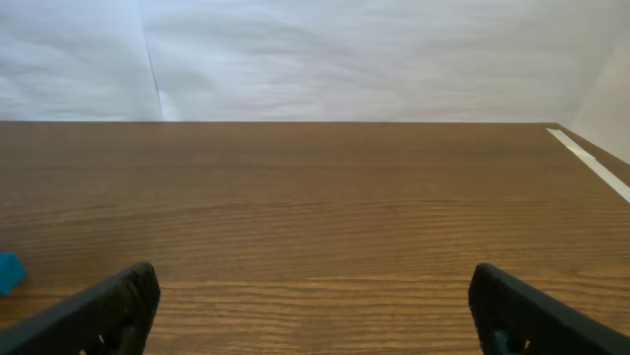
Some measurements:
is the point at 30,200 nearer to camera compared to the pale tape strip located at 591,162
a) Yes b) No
a
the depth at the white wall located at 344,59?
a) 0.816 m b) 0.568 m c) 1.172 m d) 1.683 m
b
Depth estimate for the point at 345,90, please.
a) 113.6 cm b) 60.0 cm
b
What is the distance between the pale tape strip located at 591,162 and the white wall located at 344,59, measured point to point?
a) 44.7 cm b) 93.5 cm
a
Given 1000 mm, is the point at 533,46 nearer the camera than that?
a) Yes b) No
a
